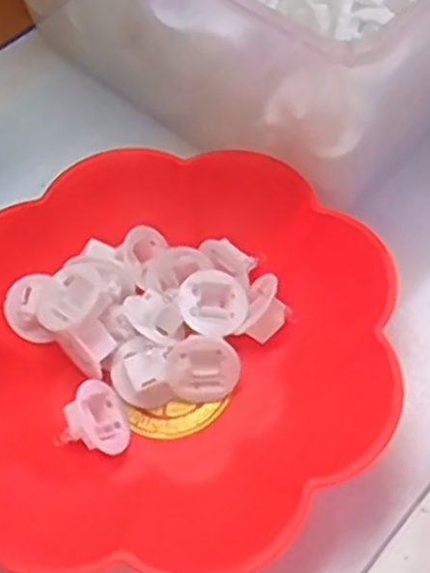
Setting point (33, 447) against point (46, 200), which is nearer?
point (33, 447)

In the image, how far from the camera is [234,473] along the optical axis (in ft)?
1.047

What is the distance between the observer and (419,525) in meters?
0.324

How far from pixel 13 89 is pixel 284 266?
22.2 centimetres

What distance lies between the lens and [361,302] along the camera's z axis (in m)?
0.337

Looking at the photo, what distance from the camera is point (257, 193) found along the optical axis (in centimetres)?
37.1

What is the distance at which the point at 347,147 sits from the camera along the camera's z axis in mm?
341

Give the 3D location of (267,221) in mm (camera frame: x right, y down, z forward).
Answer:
(26, -32, 370)

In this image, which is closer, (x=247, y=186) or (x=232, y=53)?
(x=232, y=53)

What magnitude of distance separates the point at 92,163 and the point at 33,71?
0.143m

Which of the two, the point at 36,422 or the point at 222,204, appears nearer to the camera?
the point at 36,422

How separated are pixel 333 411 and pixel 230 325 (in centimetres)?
6.9

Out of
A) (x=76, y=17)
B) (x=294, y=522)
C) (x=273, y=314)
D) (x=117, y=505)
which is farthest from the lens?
(x=76, y=17)

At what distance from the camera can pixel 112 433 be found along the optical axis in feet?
1.115

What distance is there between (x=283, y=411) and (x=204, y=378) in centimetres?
4.0

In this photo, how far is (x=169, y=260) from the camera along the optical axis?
366 mm

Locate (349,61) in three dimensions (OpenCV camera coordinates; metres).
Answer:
(0.050, -0.083, 0.271)

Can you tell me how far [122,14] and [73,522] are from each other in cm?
24.3

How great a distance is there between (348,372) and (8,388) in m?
0.150

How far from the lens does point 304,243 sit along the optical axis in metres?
0.361

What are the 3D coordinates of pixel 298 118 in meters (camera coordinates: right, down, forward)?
(0.037, -0.076, 0.333)

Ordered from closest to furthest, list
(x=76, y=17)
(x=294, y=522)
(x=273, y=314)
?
1. (x=294, y=522)
2. (x=273, y=314)
3. (x=76, y=17)

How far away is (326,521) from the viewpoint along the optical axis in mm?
322
